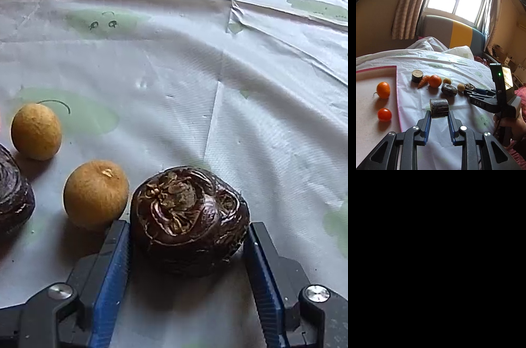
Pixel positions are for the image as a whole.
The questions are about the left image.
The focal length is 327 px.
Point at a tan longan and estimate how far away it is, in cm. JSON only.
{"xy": [96, 194], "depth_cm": 11.3}
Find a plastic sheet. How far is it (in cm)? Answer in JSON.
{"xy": [296, 73], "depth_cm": 19.4}
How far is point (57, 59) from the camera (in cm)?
19.6
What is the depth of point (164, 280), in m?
0.11
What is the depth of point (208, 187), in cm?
11.4
